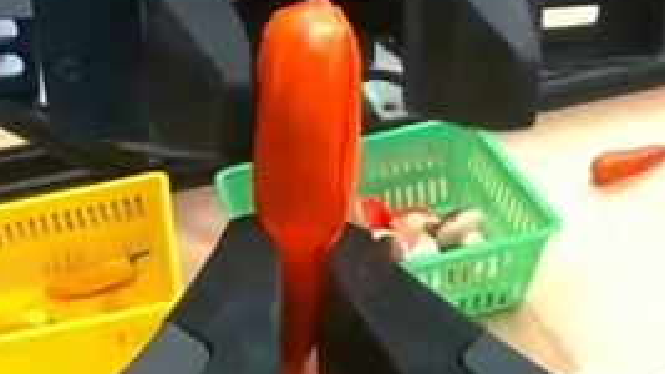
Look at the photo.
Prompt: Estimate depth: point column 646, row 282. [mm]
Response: 439

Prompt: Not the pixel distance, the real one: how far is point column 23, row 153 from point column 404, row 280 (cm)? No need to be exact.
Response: 52

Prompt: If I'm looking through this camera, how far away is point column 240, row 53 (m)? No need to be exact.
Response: 0.11

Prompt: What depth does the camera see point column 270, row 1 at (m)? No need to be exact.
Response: 0.17

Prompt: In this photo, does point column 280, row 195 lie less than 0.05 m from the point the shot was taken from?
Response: no

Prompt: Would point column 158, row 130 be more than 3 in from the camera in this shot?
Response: yes

